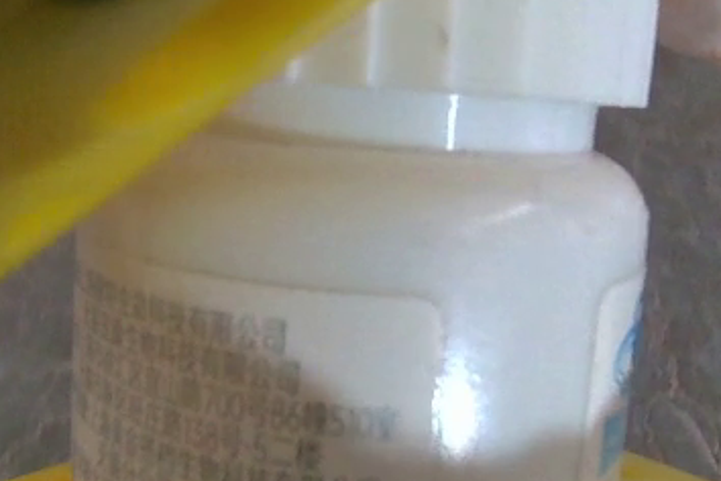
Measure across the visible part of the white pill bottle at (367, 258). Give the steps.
Real span ≈ 4.2 cm
Edge pixels: (78, 246), (643, 271)
Apparent span = sqrt((643 - 78)^2 + (271 - 246)^2) = 566 px
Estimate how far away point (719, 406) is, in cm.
29.5
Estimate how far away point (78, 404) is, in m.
0.06
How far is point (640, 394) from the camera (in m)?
0.29
